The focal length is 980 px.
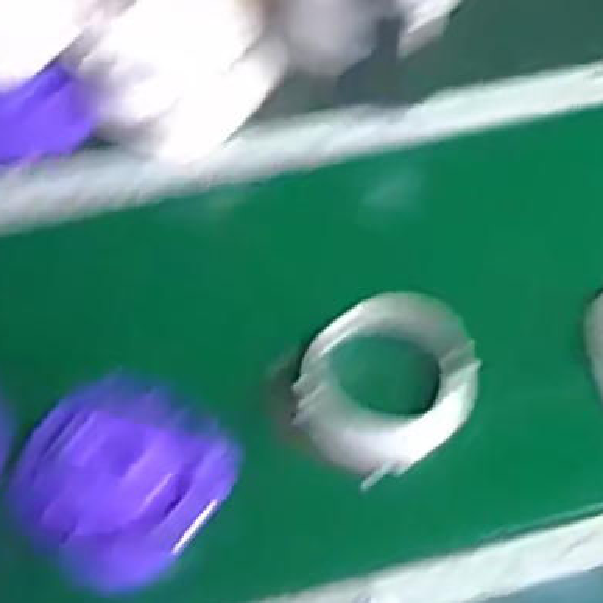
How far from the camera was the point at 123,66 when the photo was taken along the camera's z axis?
86.4 cm

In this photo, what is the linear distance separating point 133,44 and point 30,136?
128 mm

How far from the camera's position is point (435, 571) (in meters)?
0.708

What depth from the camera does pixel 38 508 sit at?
727 mm

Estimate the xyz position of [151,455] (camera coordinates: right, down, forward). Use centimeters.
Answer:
(-10.6, 11.2, 71.5)

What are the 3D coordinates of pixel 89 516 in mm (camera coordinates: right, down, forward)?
(-149, 154, 708)

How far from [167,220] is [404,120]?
9.78 inches

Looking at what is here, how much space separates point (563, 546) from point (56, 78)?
57.3cm

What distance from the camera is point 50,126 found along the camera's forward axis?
907mm

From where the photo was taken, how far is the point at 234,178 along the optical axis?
37.86 inches

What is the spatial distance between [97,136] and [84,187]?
0.049 m

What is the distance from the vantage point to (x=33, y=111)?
902 mm

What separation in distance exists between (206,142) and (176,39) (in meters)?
0.094

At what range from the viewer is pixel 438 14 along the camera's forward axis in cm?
90.6

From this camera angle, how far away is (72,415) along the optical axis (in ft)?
2.492

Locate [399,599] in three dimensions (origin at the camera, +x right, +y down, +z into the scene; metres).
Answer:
(0.070, 0.216, 0.689)

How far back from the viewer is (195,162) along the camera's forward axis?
3.063ft

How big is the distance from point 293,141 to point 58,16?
0.224 m
